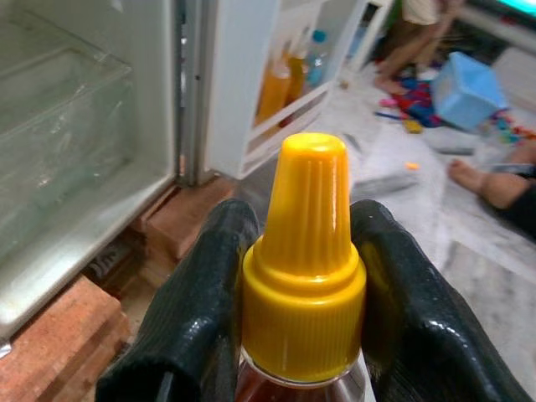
(1) If I drew a straight line from the yellow cap seen at [306, 201] to the blue-capped bottle seen at [313, 59], how long would it be? Report lengths in mm. Just the number.
Solution: 731
(2) From this photo, how wide is the yellow cap seen at [306, 201]? Report lengths in mm. Just the number.
Solution: 25
(3) What size is the yellow cap seen at [306, 201] along its longest edge? Report lengths in mm. Just the number.
Solution: 53
